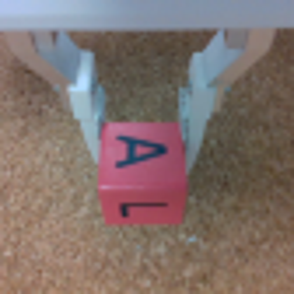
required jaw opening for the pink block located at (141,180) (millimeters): 36
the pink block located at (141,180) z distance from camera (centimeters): 15.6
